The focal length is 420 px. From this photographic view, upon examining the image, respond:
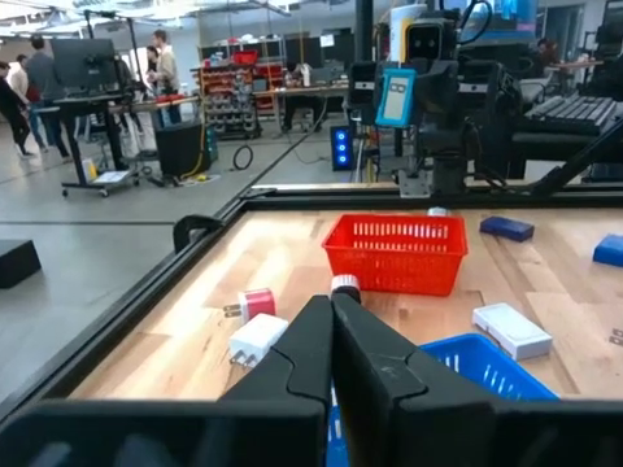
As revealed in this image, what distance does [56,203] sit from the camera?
383.7 centimetres

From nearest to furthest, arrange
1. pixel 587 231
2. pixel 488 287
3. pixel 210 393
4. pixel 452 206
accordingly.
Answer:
pixel 210 393, pixel 488 287, pixel 587 231, pixel 452 206

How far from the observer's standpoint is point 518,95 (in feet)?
2.864

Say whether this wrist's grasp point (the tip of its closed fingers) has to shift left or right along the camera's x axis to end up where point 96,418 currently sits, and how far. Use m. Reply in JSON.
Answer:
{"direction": "left", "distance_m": 0.023}

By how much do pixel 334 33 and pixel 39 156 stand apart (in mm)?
3993

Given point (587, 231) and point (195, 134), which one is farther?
point (195, 134)

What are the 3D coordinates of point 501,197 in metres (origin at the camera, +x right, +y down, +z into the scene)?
(0.310, -0.058, 0.701)

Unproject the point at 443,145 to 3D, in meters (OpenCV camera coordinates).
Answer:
(0.214, -0.143, 0.697)

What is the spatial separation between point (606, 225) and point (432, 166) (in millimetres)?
264

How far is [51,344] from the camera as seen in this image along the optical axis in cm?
182.5

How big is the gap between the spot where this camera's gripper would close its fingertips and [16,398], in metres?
0.336

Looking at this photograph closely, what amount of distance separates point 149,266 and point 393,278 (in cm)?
232.5

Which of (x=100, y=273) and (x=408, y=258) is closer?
(x=408, y=258)

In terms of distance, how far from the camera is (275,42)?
4.911m

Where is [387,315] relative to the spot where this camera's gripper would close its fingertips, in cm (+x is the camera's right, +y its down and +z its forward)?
(7.1, 6.4, 32.0)

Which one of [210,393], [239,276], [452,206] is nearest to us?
[210,393]

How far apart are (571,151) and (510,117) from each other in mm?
141

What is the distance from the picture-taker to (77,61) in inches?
133.68

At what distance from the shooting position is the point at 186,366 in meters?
0.374

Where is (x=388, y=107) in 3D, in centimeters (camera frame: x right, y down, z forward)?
(9.2, -15.2, 51.0)

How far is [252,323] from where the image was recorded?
380mm

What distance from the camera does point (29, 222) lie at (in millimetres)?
3370

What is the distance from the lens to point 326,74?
504.6 centimetres

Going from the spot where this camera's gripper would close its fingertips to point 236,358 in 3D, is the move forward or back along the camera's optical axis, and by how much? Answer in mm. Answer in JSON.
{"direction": "forward", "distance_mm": 257}

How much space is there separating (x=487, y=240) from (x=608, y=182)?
12.64 inches

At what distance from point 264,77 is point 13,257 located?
352.0 cm

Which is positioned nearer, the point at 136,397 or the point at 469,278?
the point at 136,397
